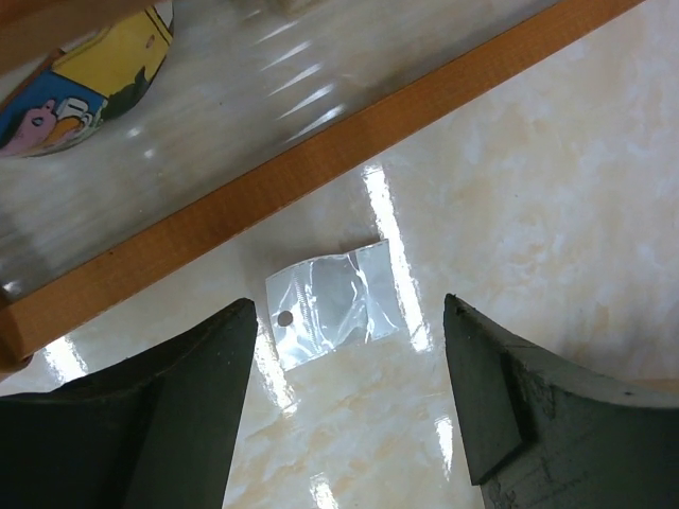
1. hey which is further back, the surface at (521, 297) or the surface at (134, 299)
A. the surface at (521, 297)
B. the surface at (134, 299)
A.
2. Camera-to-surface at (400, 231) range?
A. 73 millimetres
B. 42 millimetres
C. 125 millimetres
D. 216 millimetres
D.
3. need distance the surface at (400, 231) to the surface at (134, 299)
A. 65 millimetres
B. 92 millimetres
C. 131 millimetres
C.
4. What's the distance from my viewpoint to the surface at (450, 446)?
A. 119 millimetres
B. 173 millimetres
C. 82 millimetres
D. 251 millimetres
D.
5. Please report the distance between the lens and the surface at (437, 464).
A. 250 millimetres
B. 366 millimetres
A.
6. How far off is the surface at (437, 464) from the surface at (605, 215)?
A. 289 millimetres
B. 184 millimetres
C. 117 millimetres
B.
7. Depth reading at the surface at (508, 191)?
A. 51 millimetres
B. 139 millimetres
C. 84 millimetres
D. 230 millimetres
D.
